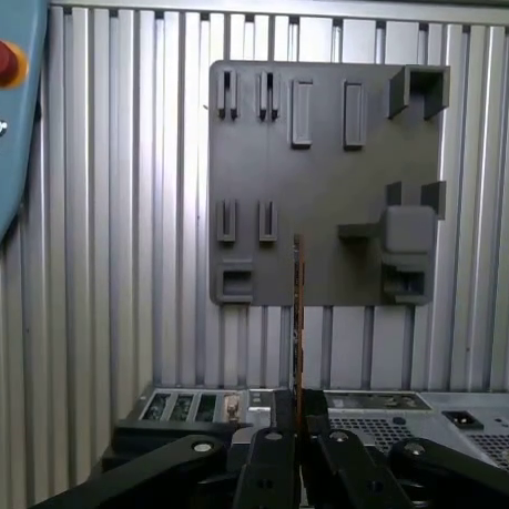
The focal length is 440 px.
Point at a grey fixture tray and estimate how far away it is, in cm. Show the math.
Location: (324, 150)
Edge pixels: (323, 304), (330, 64)
Span in pixels = √((330 − 323)² + (304 − 64)²) = 240 px
Physical span ≈ 21.2 cm
Depth = focal length × physical span / span in pixels = 440 × 21.2 / 240 = 38.9 cm
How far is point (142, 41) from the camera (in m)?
0.383
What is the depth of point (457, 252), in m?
0.409
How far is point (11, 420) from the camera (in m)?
0.404
